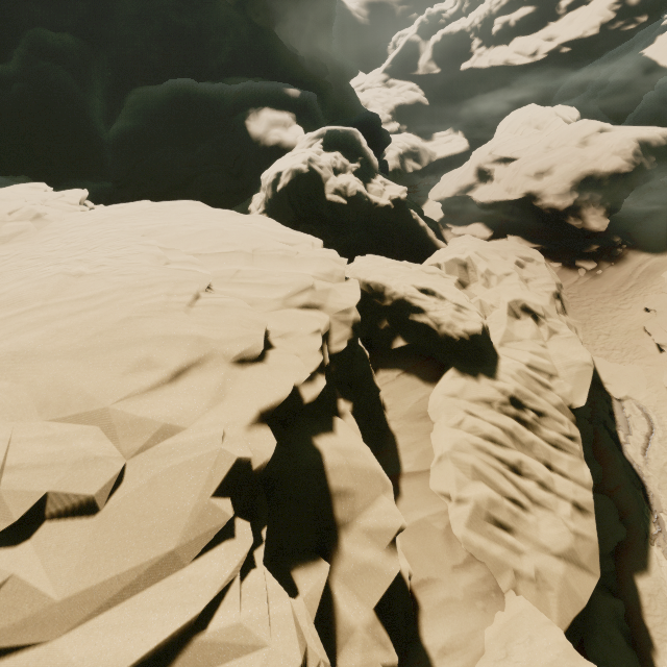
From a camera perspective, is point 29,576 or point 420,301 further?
point 420,301

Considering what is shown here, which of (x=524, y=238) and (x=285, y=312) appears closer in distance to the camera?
(x=285, y=312)

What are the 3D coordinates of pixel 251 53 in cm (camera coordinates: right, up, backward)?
(-775, 2652, -3161)

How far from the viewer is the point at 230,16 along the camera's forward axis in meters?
29.2

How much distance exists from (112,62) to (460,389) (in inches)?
1411

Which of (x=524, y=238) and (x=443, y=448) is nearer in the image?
(x=443, y=448)

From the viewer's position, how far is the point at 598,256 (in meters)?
23.1

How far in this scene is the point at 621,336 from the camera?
18203 millimetres

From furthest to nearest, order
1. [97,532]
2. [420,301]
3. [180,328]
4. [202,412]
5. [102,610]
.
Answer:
[420,301]
[180,328]
[202,412]
[97,532]
[102,610]

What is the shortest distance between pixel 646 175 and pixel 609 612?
94.6 feet

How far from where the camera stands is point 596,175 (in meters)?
24.5

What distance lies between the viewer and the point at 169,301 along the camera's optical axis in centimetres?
714

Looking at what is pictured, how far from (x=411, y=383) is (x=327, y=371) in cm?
409

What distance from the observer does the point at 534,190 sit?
81.9ft

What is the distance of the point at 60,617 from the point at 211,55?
3970 cm

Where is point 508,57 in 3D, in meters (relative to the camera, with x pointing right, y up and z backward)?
(20.94, 33.06, -40.00)

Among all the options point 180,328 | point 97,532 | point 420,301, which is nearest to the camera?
point 97,532

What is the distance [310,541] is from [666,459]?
49.8 feet

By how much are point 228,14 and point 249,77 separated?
4569 mm

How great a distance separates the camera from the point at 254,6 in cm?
3083

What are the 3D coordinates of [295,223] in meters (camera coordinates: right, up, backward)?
(-1.99, 5.76, -17.48)

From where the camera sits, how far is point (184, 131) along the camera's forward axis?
24406 millimetres

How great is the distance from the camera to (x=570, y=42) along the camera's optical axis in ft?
114
